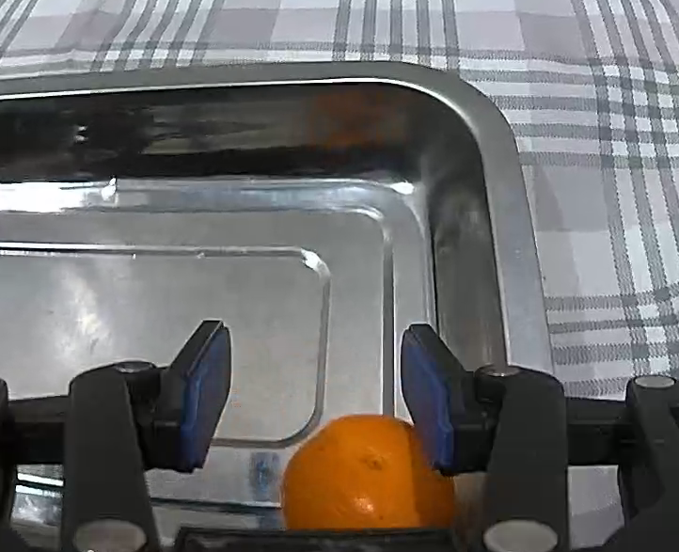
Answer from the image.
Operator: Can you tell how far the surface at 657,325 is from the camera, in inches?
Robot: 7.8
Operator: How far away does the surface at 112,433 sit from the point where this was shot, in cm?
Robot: 7.9
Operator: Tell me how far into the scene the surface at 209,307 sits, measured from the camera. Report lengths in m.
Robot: 0.226
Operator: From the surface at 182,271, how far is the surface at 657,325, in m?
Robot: 0.153
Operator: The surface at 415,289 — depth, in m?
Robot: 0.222
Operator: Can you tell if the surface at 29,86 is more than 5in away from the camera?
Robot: yes
